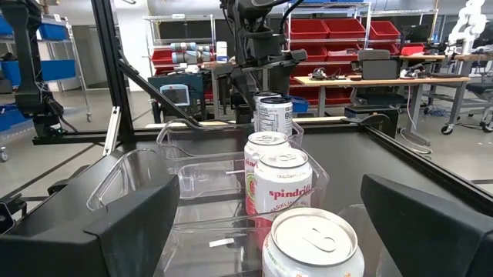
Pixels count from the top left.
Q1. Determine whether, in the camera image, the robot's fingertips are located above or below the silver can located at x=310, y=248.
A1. above

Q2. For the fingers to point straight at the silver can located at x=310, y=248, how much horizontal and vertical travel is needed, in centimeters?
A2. right by 2.9cm, down by 6.3cm

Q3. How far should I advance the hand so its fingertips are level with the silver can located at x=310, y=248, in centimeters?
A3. about 2.6cm

